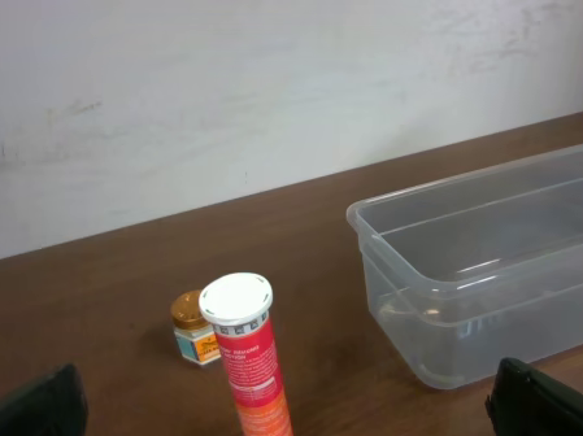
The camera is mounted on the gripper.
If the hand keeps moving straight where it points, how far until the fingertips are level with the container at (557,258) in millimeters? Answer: 144 millimeters.
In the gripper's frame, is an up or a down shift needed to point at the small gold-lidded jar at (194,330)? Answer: Down.
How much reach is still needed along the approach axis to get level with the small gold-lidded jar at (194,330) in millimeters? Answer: 193 millimeters.
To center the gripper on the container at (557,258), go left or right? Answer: Right.
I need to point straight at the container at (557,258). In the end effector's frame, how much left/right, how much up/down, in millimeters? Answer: Right: 156 millimeters and down: 49 millimeters.
